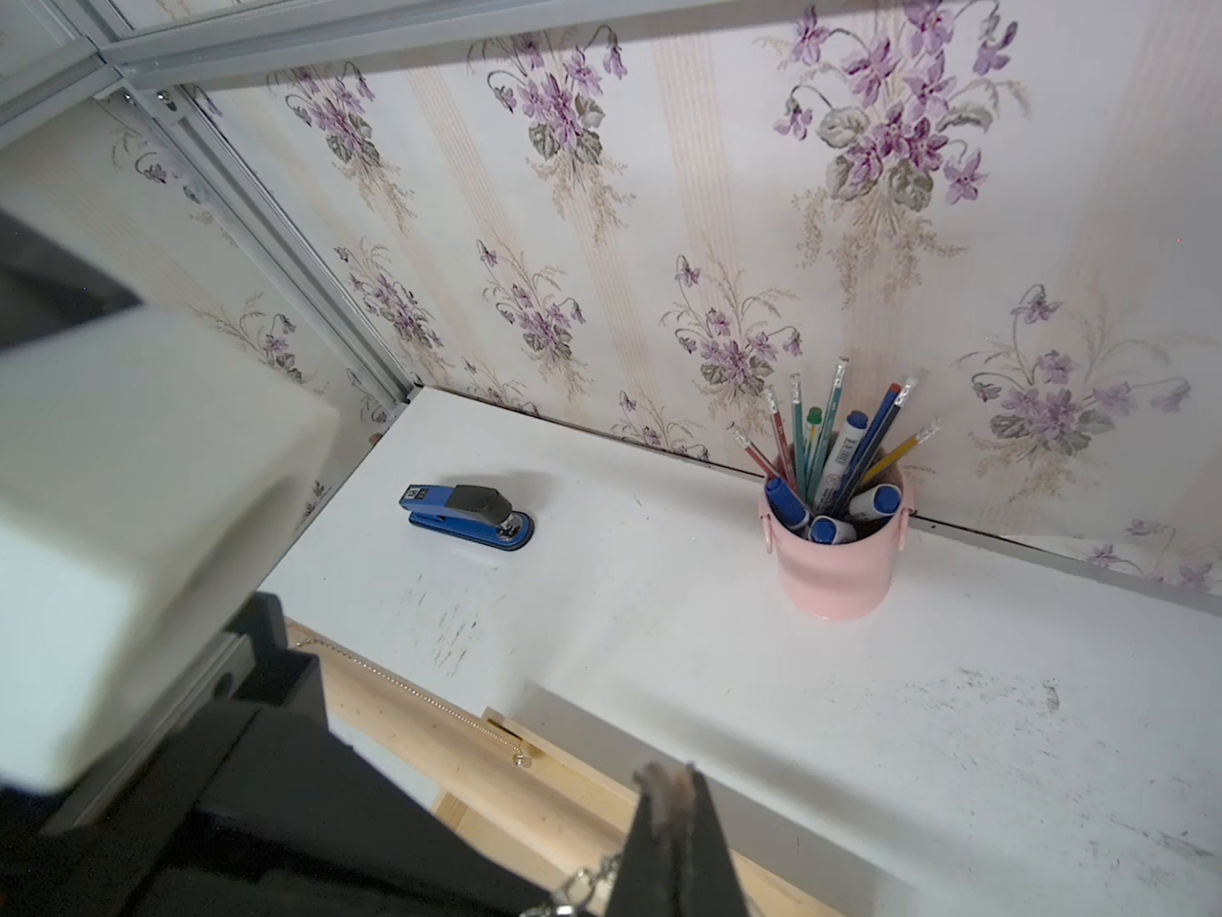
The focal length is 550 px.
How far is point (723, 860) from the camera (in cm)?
7.3
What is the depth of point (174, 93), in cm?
50.4
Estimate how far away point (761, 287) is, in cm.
40.6
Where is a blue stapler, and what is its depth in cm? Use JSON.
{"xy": [472, 514], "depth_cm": 54.2}
